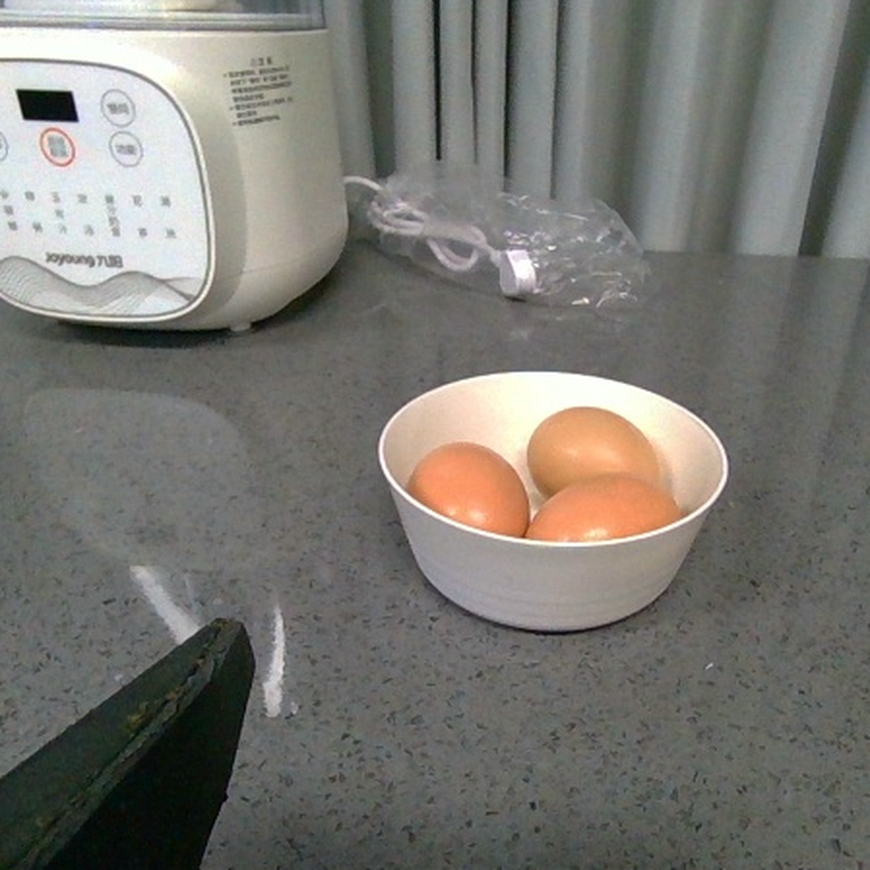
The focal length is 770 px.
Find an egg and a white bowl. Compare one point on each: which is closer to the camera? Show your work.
Egg: at (467, 481), depth ≈ 25.6 cm
White bowl: at (518, 582), depth ≈ 22.9 cm
Depths: 22.9 < 25.6
Closer to the camera: white bowl
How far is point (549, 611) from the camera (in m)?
0.24
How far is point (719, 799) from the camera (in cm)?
20.0
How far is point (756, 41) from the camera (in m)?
0.60
